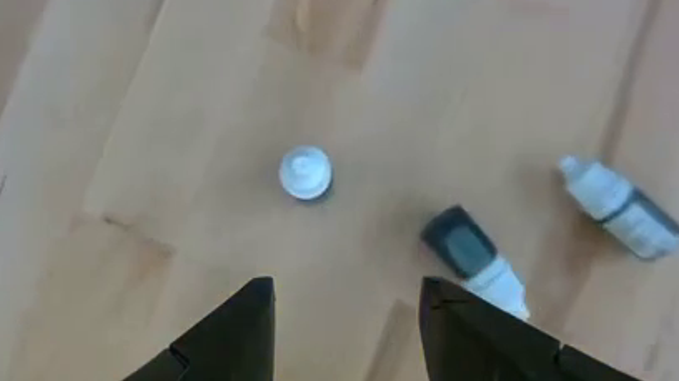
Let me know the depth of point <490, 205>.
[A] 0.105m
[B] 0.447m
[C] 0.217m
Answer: C
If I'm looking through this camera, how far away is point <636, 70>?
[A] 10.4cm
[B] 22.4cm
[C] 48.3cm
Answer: B
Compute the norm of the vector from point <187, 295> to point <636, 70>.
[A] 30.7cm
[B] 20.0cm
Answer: B
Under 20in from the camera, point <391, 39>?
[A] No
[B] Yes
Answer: B
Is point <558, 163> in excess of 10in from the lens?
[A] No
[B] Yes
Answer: A
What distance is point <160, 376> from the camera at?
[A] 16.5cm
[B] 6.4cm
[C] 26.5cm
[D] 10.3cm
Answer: B
